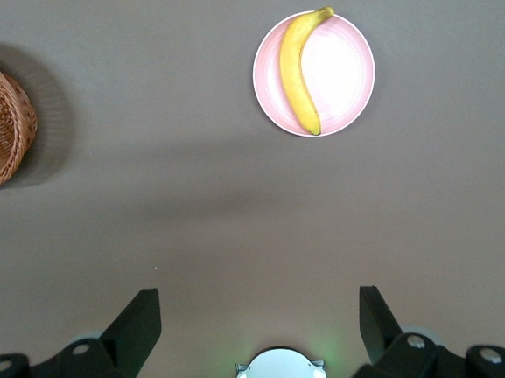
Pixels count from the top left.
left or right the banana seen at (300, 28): Right.
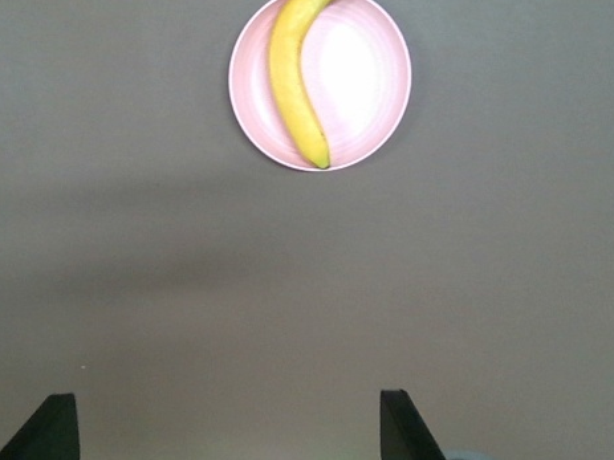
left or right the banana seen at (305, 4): Right.
